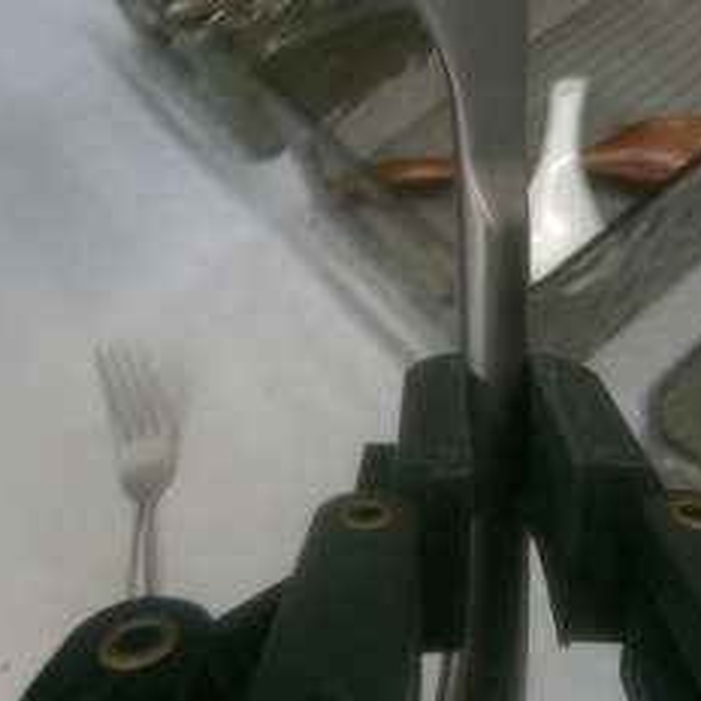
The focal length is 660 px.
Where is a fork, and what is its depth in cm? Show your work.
Location: (146, 445)
Opposite edges: (119, 471), (176, 463)
Apparent size = √((176 − 119)² + (471 − 463)²) = 58 px
Actual size ≈ 2.4 cm
Distance = focal length × actual size ÷ apparent size = 660 × 2.4 ÷ 58 = 27.3 cm
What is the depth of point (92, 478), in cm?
26.0
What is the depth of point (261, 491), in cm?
24.8
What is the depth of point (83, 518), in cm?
25.2
